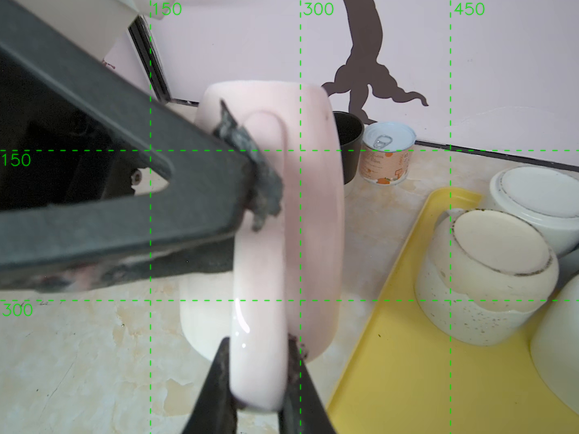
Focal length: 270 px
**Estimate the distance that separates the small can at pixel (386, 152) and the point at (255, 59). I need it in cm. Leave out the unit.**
38.2

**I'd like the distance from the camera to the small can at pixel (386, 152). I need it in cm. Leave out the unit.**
40.6

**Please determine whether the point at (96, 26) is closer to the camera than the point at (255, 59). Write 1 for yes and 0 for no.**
1

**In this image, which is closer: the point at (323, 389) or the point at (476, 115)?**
point at (323, 389)

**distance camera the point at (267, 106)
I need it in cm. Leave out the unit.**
9.4

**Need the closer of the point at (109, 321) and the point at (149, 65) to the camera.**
point at (109, 321)

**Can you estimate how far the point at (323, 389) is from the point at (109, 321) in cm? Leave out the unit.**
27.2

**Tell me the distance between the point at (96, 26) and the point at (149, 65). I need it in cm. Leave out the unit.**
77.7

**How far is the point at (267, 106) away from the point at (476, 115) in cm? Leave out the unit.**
51.4

